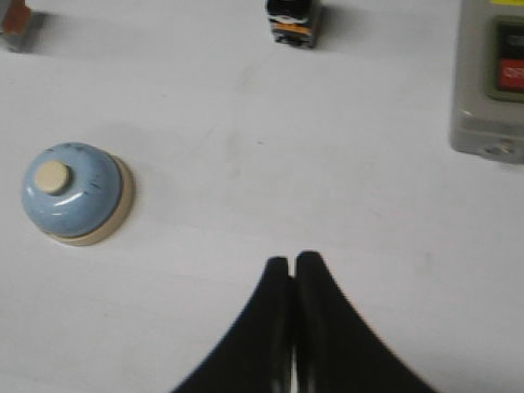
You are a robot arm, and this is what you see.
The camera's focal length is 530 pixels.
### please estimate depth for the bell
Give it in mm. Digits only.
313

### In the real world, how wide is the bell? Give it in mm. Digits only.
64

